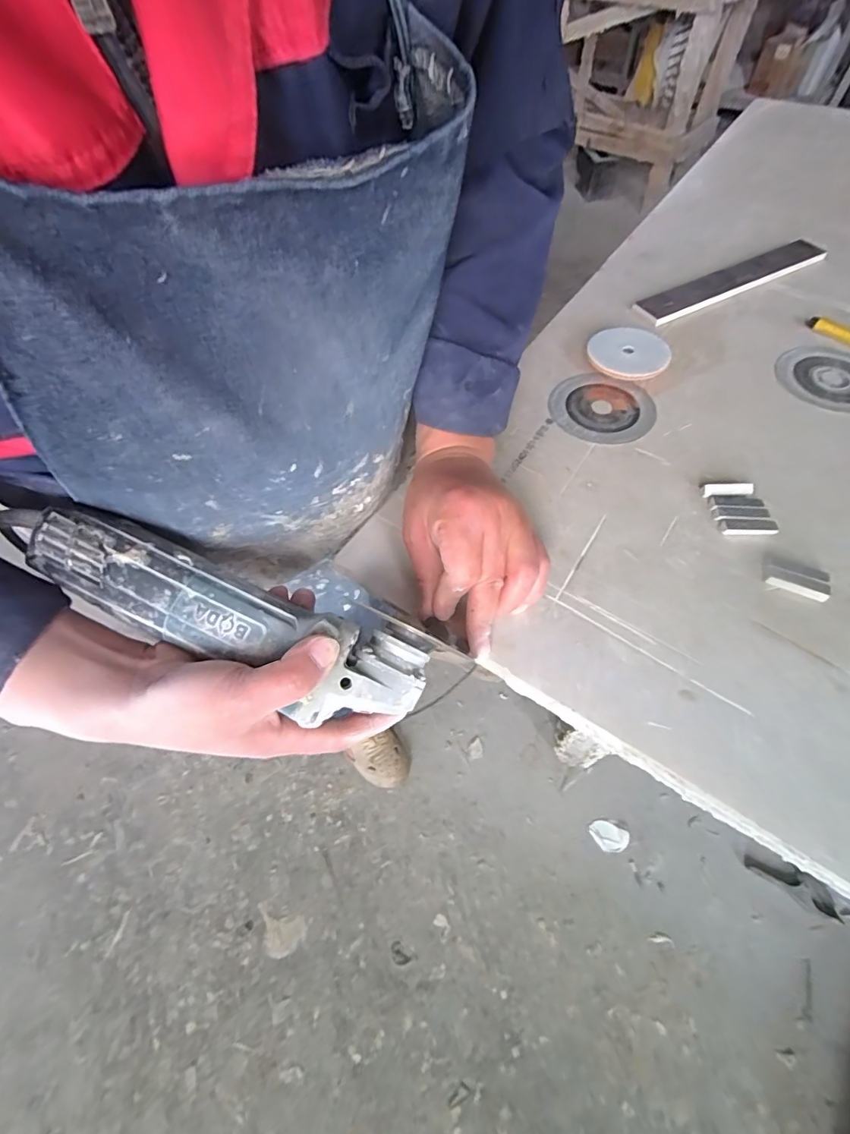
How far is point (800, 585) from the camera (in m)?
0.331
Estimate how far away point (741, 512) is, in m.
0.365
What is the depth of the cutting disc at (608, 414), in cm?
45.1
